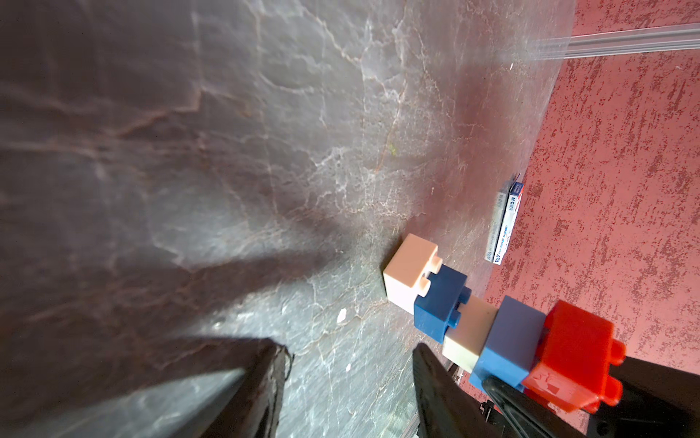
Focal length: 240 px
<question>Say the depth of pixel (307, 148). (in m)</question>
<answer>around 0.082 meters</answer>
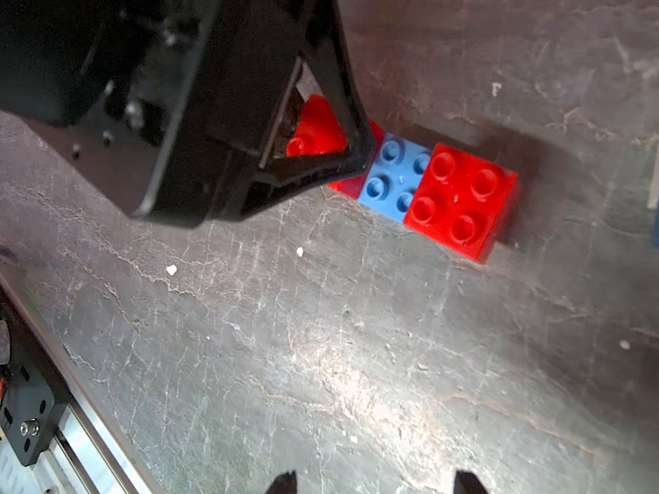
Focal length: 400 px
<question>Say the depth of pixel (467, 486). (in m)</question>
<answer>around 0.081 meters</answer>
